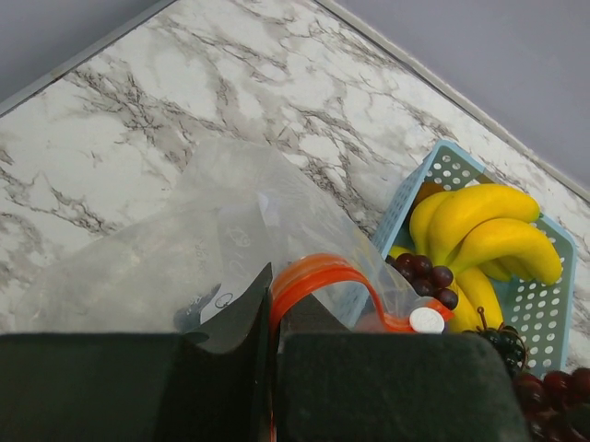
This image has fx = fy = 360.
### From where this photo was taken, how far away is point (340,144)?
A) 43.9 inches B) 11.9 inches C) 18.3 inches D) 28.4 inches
C)

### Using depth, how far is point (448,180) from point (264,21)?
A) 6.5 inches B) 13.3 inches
B)

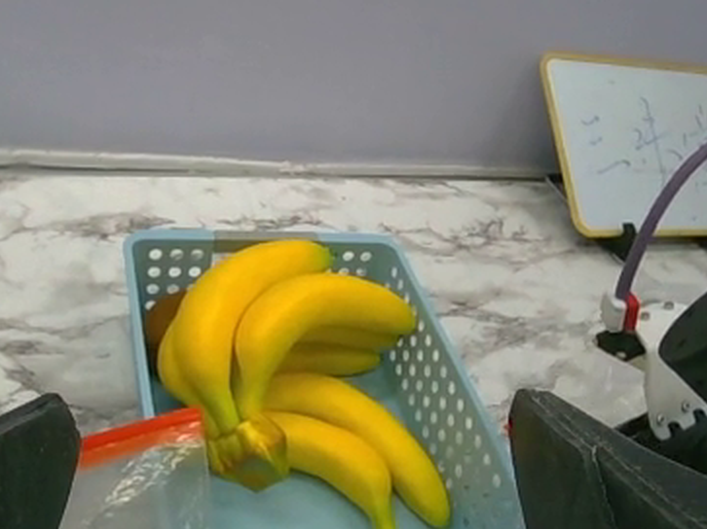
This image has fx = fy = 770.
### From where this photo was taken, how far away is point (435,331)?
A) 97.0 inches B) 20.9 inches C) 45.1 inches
B)

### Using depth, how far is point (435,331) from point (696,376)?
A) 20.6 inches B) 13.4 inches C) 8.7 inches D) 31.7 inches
C)

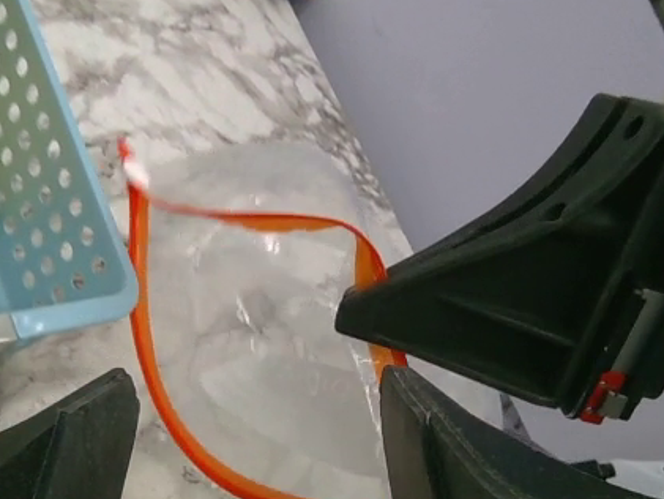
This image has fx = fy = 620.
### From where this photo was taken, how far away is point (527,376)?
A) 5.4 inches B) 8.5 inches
B)

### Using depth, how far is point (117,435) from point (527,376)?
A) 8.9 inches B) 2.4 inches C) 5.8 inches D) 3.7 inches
C)

